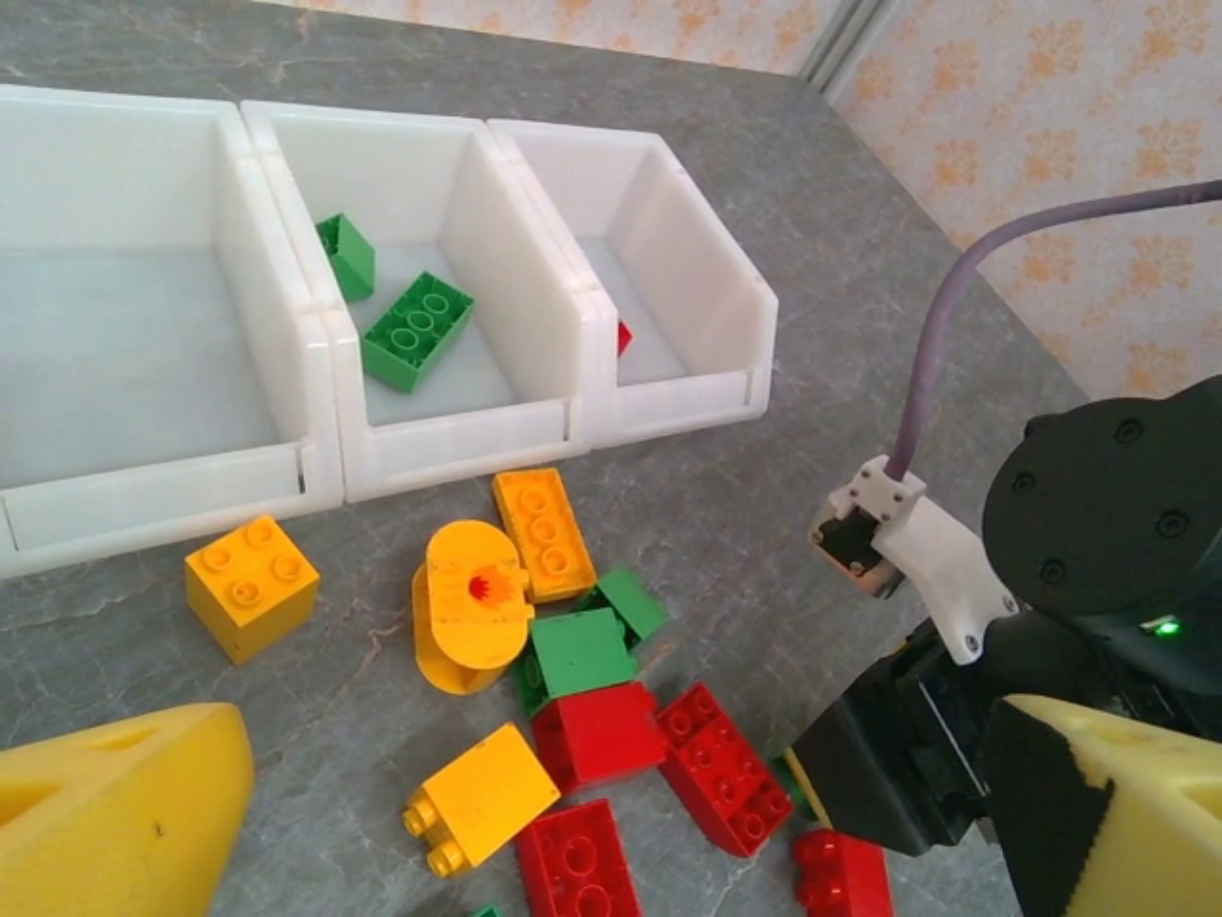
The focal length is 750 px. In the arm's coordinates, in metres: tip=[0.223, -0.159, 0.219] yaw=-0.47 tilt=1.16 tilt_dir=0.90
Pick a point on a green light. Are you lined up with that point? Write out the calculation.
Green light: at (1165, 627)
Where the gripper would land if it went straight down: below the picture
Gap right in the picture ≈ 0.140 m
Gap up in the picture ≈ 0.045 m
Picture right, in the arm's axes = (cos(yaw), sin(yaw)) = (cos(-0.47), sin(-0.47)) = (0.892, -0.453)
Picture up, in the arm's axes = (-sin(yaw), cos(yaw)) = (0.453, 0.892)
Move = gap right · picture right + gap up · picture up = 0.140 · (0.892, -0.453) + 0.045 · (0.453, 0.892) = (0.145, -0.023) m
Target = tip + move = (0.223, -0.159) + (0.145, -0.023) = (0.368, -0.182) m
Distance to move = √(0.145² + (-0.023)²) = 0.147 m
Lined up (within 0.02 m)? 0.147 ≥ 0.02, so no
